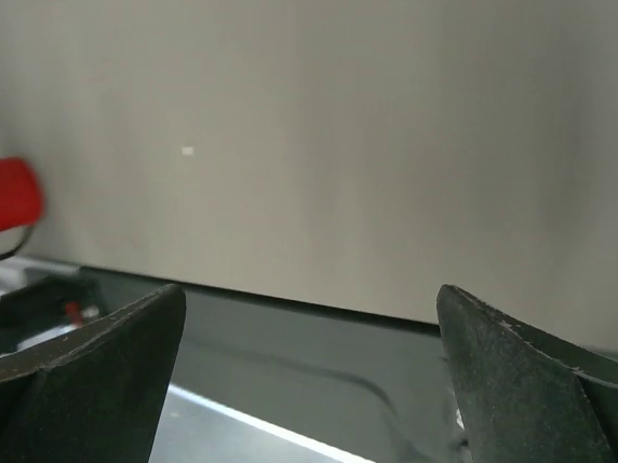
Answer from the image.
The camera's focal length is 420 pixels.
Weighing the point at <19, 193> against the point at <94, 21> for camera distance, the nearer is the point at <94, 21>.
The point at <77, 70> is at a depth of 15.5 inches.
The depth of the point at <455, 4> is 7.8 inches.
